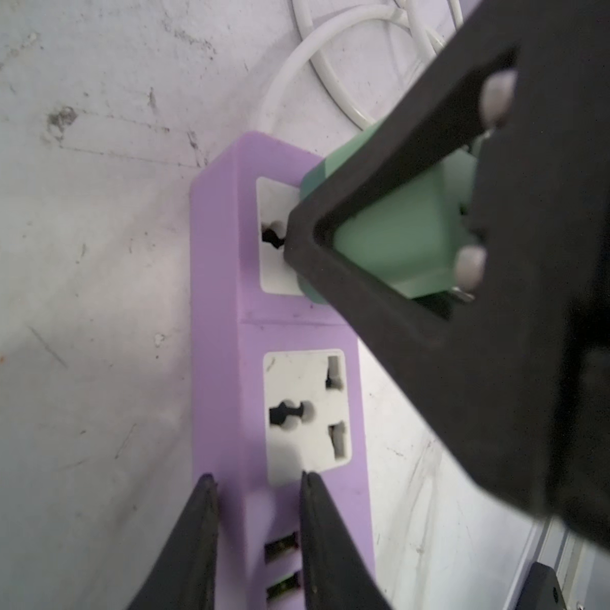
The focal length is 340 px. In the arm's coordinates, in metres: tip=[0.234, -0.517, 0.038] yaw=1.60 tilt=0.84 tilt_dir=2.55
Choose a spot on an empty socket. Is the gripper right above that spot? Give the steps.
Empty socket: pixel (306, 418)
Where the gripper would land: (259, 498)
Offset right in the picture ~ 0.015 m
Offset up in the picture ~ 0.019 m
Picture right, in the arm's axes = (cos(yaw), sin(yaw)) = (cos(1.60), sin(1.60)) = (-0.029, 1.000)
Picture up, in the arm's axes = (-sin(yaw), cos(yaw)) = (-1.000, -0.029)
Move = offset right * picture right + offset up * picture up = 0.015 * (-0.029, 1.000) + 0.019 * (-1.000, -0.029) = (-0.019, 0.014) m
New position = tip + move = (0.234, -0.517) + (-0.019, 0.014) = (0.215, -0.503) m
Length of the move = sqrt((-0.019)**2 + 0.014**2) = 0.024 m
Lined up (within 0.02 m)? 0.024 >= 0.02, so no
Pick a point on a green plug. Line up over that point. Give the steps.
Green plug: pixel (395, 232)
Where the gripper would land: (259, 498)
Offset right in the picture ~ 0.010 m
Offset up in the picture ~ 0.061 m
Picture right, in the arm's axes = (cos(yaw), sin(yaw)) = (cos(1.60), sin(1.60)) = (-0.029, 1.000)
Picture up, in the arm's axes = (-sin(yaw), cos(yaw)) = (-1.000, -0.029)
Move = offset right * picture right + offset up * picture up = 0.010 * (-0.029, 1.000) + 0.061 * (-1.000, -0.029) = (-0.061, 0.008) m
New position = tip + move = (0.234, -0.517) + (-0.061, 0.008) = (0.173, -0.509) m
Length of the move = sqrt((-0.061)**2 + 0.008**2) = 0.062 m
Lined up before the move (within 0.02 m)? 0.062 >= 0.02, so no
